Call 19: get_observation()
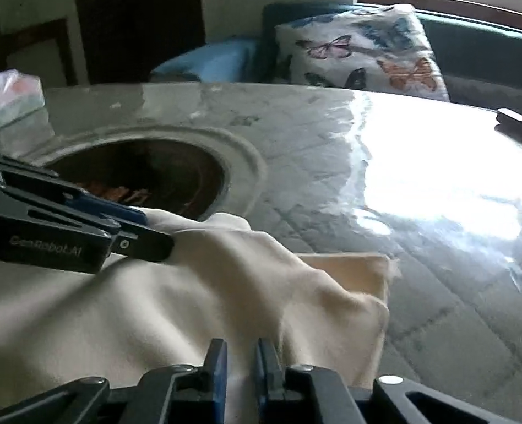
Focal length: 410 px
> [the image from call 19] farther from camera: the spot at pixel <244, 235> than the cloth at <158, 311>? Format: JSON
{"result": true}
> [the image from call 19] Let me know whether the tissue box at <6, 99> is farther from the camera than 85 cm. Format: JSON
{"result": false}
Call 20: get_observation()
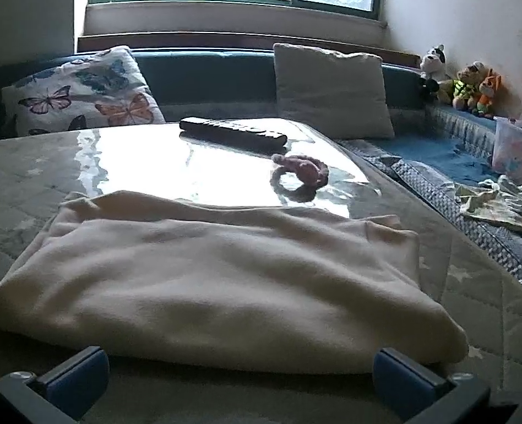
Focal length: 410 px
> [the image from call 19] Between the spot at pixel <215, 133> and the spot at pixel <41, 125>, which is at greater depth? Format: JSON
{"result": "spot at pixel <41, 125>"}
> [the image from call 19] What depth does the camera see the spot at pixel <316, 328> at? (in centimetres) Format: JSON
{"result_cm": 16.6}
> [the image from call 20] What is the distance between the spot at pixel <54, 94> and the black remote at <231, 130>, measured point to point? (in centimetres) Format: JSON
{"result_cm": 122.4}
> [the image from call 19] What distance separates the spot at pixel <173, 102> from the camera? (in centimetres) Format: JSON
{"result_cm": 55.3}
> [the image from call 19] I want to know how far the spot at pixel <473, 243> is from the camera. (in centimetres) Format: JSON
{"result_cm": 25.9}
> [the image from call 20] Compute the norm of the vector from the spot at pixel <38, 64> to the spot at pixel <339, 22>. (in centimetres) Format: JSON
{"result_cm": 197.5}
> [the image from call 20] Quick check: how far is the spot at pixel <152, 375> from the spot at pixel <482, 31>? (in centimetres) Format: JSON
{"result_cm": 234.8}
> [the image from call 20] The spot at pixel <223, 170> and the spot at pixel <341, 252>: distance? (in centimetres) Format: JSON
{"result_cm": 23.6}
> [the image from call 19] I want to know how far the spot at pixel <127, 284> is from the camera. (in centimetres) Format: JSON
{"result_cm": 19.7}
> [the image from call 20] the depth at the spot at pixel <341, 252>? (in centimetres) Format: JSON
{"result_cm": 26.1}
